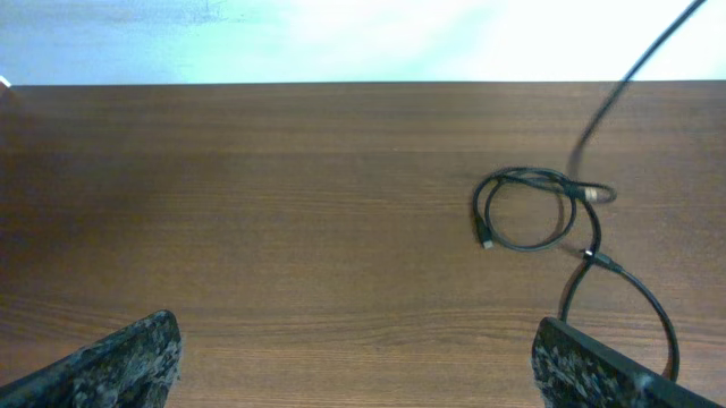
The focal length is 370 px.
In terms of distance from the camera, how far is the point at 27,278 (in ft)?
1.546

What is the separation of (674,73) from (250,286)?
0.740 metres

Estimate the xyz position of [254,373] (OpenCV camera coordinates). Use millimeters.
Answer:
(-123, 190, 411)

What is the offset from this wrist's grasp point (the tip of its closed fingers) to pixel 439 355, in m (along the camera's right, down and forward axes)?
(0.087, 0.137, 0.321)

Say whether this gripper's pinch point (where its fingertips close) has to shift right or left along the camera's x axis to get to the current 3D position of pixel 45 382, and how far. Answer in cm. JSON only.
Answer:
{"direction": "left", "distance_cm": 5.0}

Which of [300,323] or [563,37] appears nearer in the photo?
[300,323]

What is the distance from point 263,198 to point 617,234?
0.480 meters

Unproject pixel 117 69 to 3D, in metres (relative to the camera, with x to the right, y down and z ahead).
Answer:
(-0.416, -0.228, 0.615)

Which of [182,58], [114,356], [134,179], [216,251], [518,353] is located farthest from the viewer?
[182,58]

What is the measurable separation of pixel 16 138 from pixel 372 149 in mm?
572

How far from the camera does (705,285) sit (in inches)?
17.60

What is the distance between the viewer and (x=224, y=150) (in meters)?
0.564

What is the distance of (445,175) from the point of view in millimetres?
533

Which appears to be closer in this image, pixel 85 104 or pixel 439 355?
pixel 439 355

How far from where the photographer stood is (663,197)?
1.662ft

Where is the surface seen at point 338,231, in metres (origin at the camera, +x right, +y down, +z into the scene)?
(-0.034, 0.036, 0.494)

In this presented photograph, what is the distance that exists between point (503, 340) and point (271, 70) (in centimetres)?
52.7

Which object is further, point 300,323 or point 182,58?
point 182,58

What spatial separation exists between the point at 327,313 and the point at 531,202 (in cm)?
31.3

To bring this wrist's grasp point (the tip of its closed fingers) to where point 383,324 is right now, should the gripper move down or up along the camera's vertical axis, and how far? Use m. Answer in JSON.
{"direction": "down", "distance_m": 0.108}

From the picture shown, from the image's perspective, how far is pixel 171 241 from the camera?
492 millimetres

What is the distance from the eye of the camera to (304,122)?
58.7cm

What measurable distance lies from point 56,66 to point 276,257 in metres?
0.520

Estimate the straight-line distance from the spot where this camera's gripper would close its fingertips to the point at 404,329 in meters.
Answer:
0.357

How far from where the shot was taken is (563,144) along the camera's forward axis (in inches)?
21.84

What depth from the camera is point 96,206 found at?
1.709 feet

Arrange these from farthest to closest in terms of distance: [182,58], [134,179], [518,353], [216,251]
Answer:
[182,58], [134,179], [216,251], [518,353]
